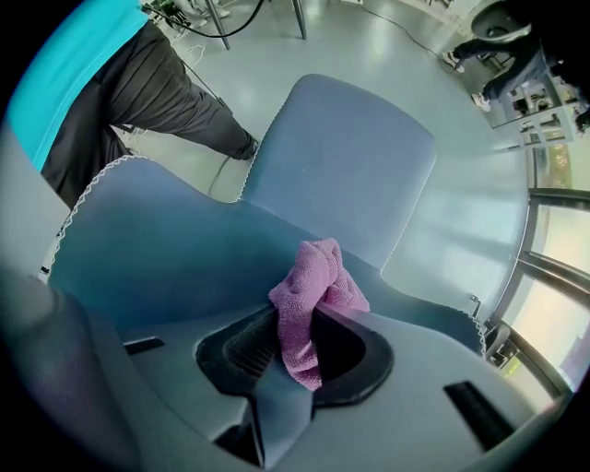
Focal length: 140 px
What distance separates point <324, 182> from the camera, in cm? 27.9
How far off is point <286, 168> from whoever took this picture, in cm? 28.2
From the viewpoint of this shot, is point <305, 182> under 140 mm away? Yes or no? no
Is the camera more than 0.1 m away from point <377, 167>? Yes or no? yes
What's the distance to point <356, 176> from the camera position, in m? 0.269
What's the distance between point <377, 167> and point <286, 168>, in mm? 198
